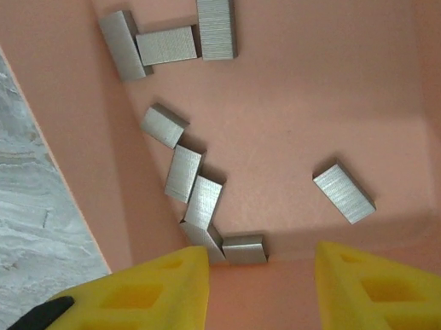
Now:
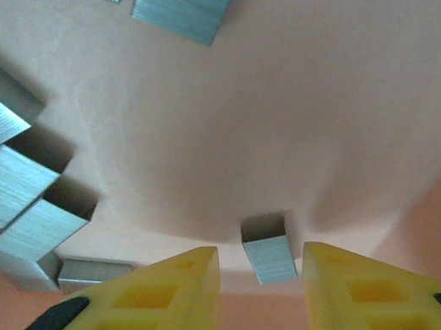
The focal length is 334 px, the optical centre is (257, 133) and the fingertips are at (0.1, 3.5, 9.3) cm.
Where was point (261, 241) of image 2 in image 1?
[325, 172]
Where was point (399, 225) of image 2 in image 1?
[429, 127]
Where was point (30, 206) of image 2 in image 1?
[194, 182]
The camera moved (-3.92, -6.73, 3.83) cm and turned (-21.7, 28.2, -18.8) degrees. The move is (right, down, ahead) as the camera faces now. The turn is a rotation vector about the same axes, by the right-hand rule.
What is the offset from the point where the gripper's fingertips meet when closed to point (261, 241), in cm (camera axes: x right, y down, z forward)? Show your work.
In image 1: (325, 172)
Lens distortion: small
Without the rotation = (325, 172) rotated by (21.7, -28.2, 18.8) degrees = (162, 35)
Parallax in y = 35 − 241 = -206 px
Pixels from centre = 35 − 133 = -98 px
Depth = (focal length × move down − pixels from centre × move ahead) / parallax = (334 × (-6.73) − (-98) × 3.83) / (-206) = (-2247.82 − (-375.34)) / (-206) = -1872.48 / (-206) = 9.1 cm
Right of the camera = (x − centre x) × depth / focal length = (261 − 257) × 9.1 / 334 = 0.1 cm
Down from the camera = (y − centre y) × depth / focal length = (241 − 133) × 9.1 / 334 = 2.9 cm
From the fingertips = (right, down, depth) − fingertips = (0.1, 2.9, 9.1) − (0.1, 3.5, 9.3) = (0.0, -0.6, -0.2) cm
Between the fingers? yes
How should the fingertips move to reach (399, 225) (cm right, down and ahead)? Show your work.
In image 1: (429, 127)
Lens distortion: small
Without the rotation = (429, 127) rotated by (21.7, -28.2, 18.8) degrees = (270, 30)
Parallax in y = 30 − 225 = -195 px
Pixels from centre = 30 − 133 = -103 px
Depth = (focal length × move down − pixels from centre × move ahead) / parallax = (334 × (-6.73) − (-103) × 3.83) / (-195) = (-2247.82 − (-394.49)) / (-195) = -1853.33 / (-195) = 9.5 cm
Right of the camera = (x − centre x) × depth / focal length = (399 − 257) × 9.5 / 334 = 4.0 cm
Down from the camera = (y − centre y) × depth / focal length = (225 − 133) × 9.5 / 334 = 2.6 cm
From the fingertips = (right, down, depth) − fingertips = (4.0, 2.6, 9.5) − (0.1, 3.5, 9.3) = (3.9, -0.9, 0.2) cm
Between the fingers? maybe
